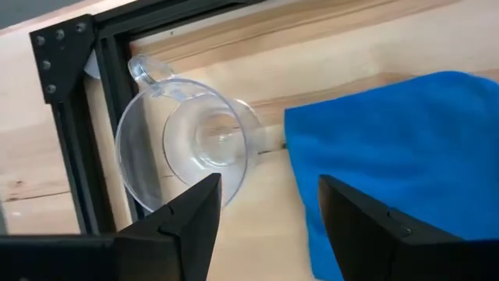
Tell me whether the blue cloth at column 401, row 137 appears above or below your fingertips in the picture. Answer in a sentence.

In the picture, the blue cloth at column 401, row 137 is above the fingertips.

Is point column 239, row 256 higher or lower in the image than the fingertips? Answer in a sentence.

In the image, point column 239, row 256 appears lower than the fingertips.

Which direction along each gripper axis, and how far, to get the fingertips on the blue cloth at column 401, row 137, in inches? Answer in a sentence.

Go 3.6 inches to the right, 0.0 inches up and 2.5 inches forward.

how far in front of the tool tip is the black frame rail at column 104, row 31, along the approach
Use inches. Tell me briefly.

4.6 inches from the fingertips.

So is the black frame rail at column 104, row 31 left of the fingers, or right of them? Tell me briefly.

From what I can see, left.

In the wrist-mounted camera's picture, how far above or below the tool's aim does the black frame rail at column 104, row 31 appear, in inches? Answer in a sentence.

Jog 2.8 inches up.

